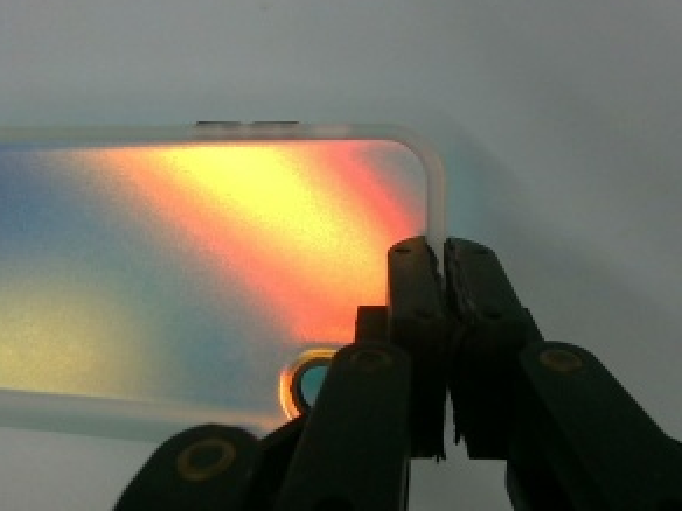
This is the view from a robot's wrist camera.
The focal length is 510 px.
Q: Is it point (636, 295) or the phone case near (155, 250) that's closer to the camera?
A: Point (636, 295)
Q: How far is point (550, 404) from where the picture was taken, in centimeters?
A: 5.7 cm
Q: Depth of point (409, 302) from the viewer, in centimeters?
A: 7.8 cm
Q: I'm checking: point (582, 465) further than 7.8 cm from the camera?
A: Nope
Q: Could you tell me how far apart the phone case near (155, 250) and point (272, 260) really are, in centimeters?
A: 4.4 cm
